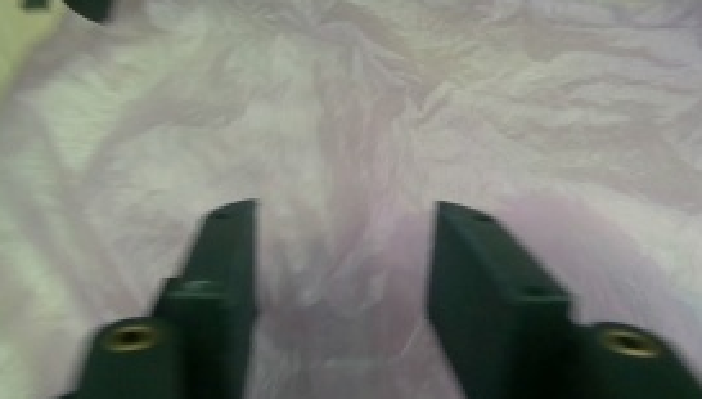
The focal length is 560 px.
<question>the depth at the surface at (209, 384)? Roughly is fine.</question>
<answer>Looks like 0.07 m.</answer>
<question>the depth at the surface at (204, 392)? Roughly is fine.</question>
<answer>Looks like 0.07 m.</answer>
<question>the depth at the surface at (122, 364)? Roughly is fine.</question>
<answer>Looks like 0.06 m.</answer>
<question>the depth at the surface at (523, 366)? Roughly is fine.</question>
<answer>Looks like 0.08 m.</answer>
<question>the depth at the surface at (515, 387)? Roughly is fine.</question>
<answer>Looks like 0.08 m.</answer>
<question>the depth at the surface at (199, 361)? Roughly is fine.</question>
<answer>Looks like 0.07 m.</answer>
